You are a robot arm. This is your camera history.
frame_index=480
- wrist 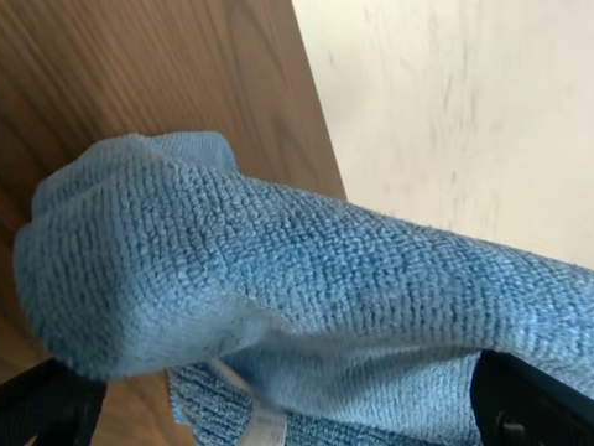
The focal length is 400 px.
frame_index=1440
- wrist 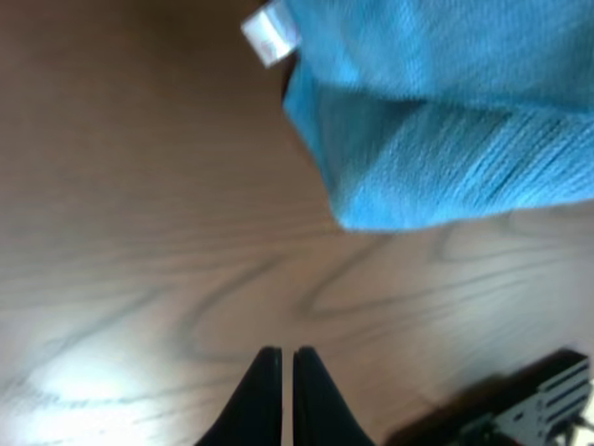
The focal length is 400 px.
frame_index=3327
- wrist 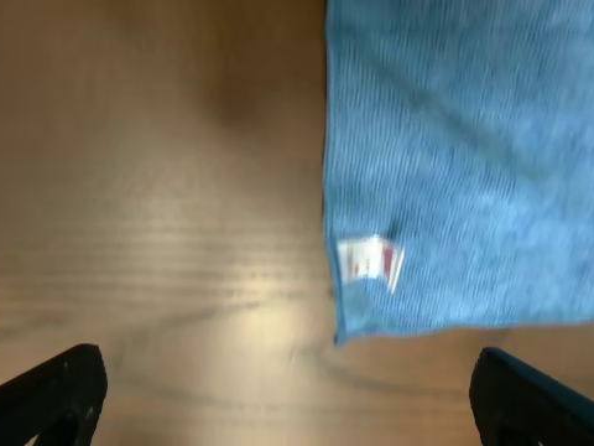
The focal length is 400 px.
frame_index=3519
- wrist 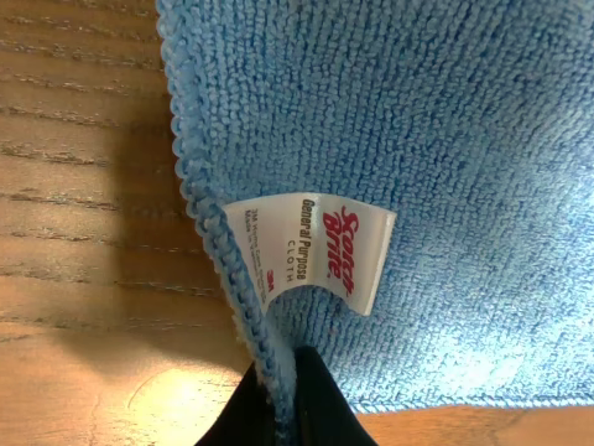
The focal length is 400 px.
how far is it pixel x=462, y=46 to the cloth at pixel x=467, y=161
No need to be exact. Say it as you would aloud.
two centimetres
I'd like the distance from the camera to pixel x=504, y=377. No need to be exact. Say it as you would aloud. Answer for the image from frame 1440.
forty-four centimetres
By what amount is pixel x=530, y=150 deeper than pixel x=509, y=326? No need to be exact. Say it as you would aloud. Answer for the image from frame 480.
thirty-seven centimetres
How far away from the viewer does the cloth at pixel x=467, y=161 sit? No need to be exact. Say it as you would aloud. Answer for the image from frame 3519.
eight centimetres
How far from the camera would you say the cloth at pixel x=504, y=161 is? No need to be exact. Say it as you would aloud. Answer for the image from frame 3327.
nineteen centimetres
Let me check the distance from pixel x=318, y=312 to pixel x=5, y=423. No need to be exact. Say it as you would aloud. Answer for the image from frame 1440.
twenty-one centimetres
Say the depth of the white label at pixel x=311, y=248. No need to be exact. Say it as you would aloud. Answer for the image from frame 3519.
eight centimetres
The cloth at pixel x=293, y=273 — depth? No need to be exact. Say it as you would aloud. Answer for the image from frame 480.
eight centimetres
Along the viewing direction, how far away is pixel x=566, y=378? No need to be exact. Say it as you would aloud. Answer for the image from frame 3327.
twenty-four centimetres
